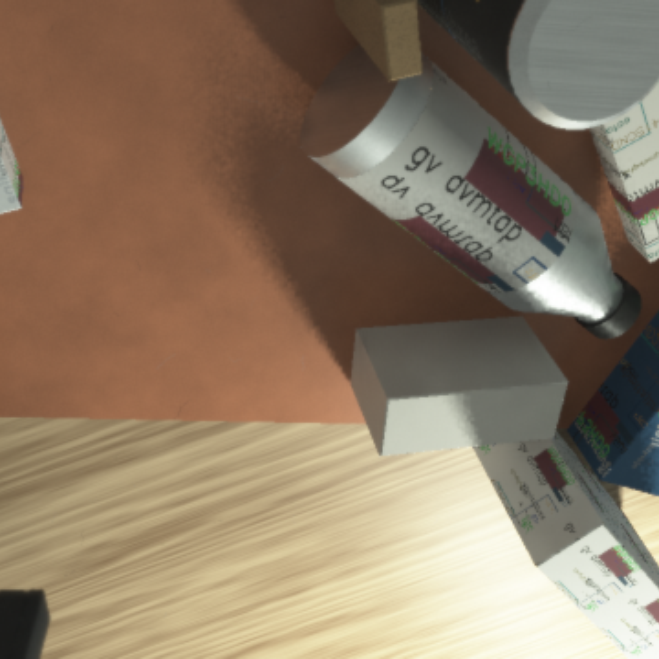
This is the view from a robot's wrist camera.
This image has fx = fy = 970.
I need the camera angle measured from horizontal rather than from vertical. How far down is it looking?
53°

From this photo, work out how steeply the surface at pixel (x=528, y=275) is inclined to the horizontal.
16°

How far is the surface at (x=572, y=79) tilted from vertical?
90°

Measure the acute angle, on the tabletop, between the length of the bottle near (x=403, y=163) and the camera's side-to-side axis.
43°

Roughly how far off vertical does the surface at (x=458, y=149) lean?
63°

